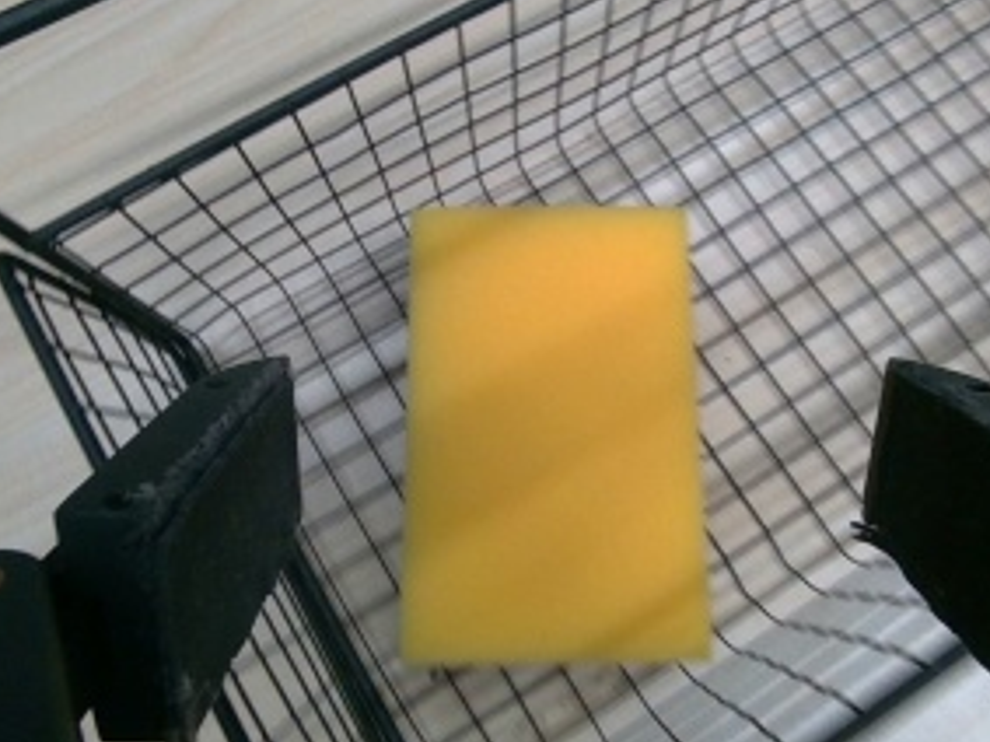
**Question:** What would you say the width of the sponge @ [557, 439] is? No need to be exact. Reply in plain English.
**Answer:** The breadth of the sponge @ [557, 439] is about 0.07 m.

**Question:** The sponge @ [557, 439] — how long is it? No need to be exact. Reply in plain English.
**Answer:** Physically, the sponge @ [557, 439] is about 0.10 m in length.

